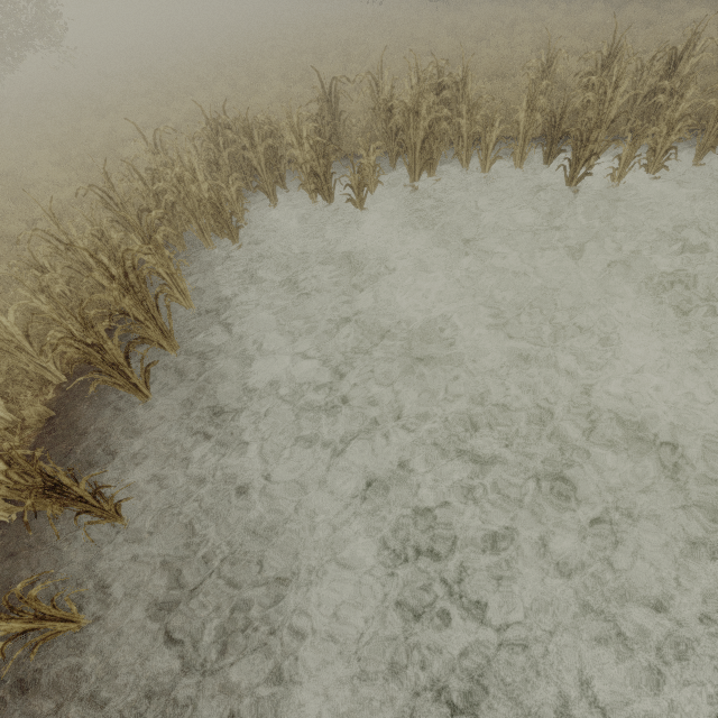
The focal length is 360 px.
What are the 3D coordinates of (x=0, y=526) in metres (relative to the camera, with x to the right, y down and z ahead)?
(-4.20, 1.97, 4.21)

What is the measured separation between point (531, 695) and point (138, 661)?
3.38 meters

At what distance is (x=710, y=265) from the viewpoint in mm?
5586

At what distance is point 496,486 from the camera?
3918 mm

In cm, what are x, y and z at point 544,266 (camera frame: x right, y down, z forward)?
(315, -157, 608)

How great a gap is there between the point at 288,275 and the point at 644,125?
799cm

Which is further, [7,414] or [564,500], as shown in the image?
[7,414]

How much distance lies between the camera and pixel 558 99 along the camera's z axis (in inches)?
341

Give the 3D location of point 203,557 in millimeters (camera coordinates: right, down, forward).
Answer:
(-1627, 2074, 3760)

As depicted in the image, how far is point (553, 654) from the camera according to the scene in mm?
2984

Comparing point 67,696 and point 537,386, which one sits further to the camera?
point 537,386

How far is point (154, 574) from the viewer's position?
3699mm

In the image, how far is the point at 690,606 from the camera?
3090 millimetres

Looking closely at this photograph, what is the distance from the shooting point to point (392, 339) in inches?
216

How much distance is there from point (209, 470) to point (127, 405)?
1843 mm

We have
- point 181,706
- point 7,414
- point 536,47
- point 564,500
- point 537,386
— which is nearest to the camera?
point 181,706

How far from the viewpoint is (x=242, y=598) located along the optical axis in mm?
3482

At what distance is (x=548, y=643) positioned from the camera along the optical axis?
3033mm

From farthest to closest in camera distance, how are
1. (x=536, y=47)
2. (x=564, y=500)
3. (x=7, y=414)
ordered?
(x=536, y=47), (x=7, y=414), (x=564, y=500)

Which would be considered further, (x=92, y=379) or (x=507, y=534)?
(x=92, y=379)

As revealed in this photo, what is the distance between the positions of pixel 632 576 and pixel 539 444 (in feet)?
4.55

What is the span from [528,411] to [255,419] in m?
3.52

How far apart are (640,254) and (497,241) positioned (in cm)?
225
